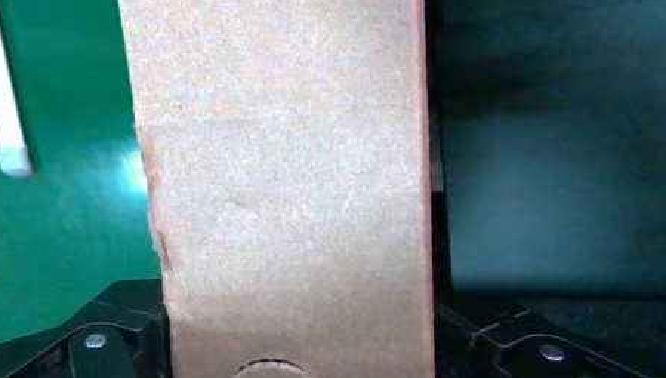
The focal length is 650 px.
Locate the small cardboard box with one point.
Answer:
(287, 220)

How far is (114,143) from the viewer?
111.8 centimetres

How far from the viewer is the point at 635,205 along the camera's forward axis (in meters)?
0.42

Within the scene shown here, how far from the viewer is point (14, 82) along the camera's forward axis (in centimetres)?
113.0

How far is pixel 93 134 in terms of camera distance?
3.685 feet

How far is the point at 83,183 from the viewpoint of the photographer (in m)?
1.16

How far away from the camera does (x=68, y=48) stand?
108.8cm

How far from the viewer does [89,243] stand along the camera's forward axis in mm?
1192
